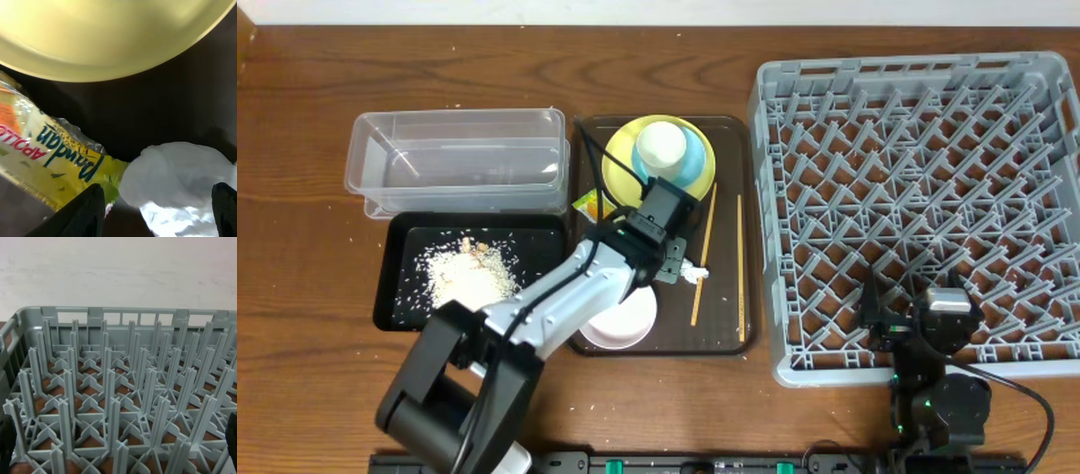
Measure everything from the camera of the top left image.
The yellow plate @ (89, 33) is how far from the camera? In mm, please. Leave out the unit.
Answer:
127
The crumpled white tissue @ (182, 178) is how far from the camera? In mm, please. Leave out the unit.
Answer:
98
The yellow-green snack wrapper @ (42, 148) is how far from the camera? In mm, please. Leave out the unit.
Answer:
130
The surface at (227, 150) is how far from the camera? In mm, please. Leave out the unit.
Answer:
115
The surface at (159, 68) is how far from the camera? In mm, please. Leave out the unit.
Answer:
122
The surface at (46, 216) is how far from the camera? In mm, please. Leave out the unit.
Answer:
139
